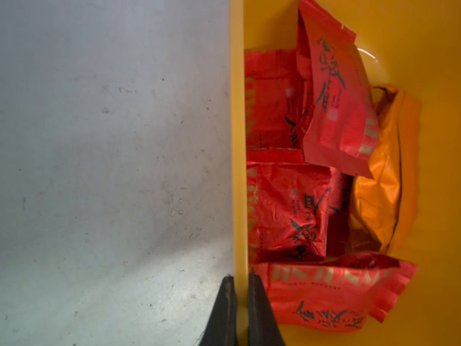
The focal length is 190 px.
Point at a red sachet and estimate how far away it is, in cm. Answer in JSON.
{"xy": [338, 123], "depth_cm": 9.8}
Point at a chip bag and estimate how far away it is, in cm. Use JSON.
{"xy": [382, 209], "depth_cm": 11.9}
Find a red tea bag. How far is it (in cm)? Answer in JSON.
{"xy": [273, 80], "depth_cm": 12.2}
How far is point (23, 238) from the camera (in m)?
0.114
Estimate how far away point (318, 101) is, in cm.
9.3
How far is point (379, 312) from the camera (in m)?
0.117
